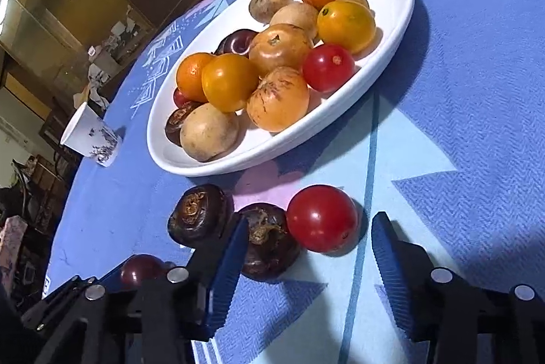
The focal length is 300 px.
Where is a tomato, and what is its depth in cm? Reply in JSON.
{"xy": [322, 218], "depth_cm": 12.1}
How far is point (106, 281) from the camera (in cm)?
15.5
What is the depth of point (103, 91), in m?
1.172
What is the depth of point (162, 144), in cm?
22.1
